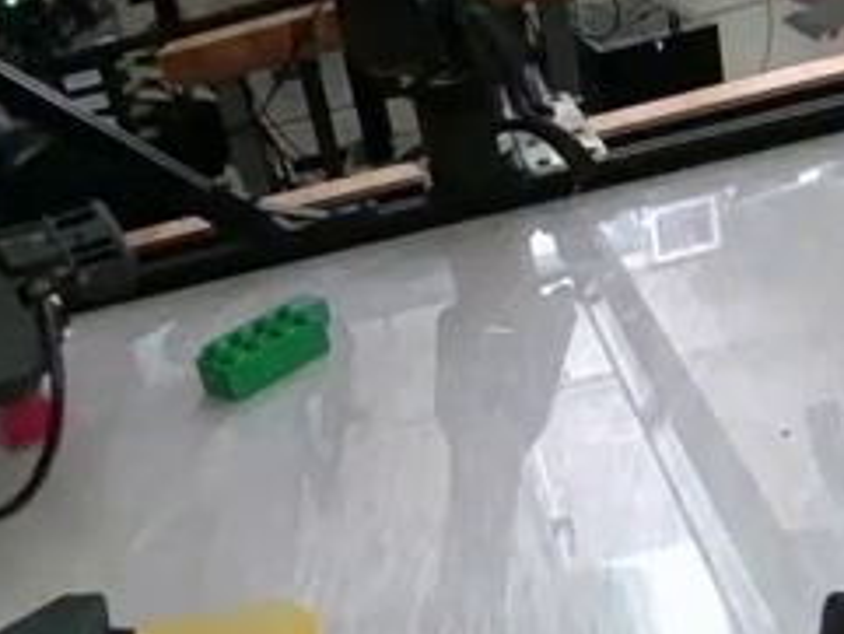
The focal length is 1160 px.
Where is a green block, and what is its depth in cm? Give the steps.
Location: (264, 348)
Endpoints: (203, 383), (330, 316)
Size in the image = √((330 - 203)² + (383 - 316)²) = 144 px
True size ≈ 7.7 cm
Distance = focal length × true size / size in the image = 1160 × 7.7 / 144 = 62.0 cm
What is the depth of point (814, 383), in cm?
46.8
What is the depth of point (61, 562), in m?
0.501
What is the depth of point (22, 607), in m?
0.477
